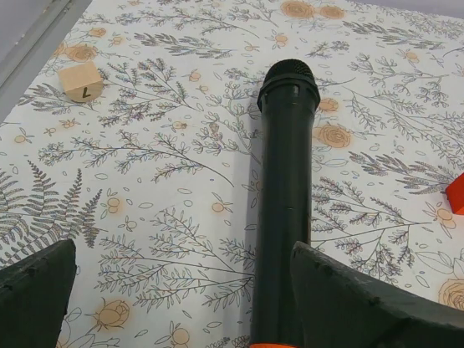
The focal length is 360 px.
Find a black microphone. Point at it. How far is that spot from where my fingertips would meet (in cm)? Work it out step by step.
Where the fingertips would meet: pixel (179, 250), depth ≈ 14.9 cm
Black microphone: pixel (284, 208), depth ≈ 23.5 cm
Ahead = object depth - fingertip depth = 23.5 - 14.9 = 8.6 cm
Right of the fingertips ≈ 6.7 cm
Down from the fingertips ≈ -1.6 cm
Distance = √(ahead² + right² + down²) = √(8.6² + 6.7² + (-1.6)²) = 11.0 cm
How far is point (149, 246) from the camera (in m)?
0.25
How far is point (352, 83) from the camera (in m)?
0.35
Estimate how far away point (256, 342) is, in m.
0.20
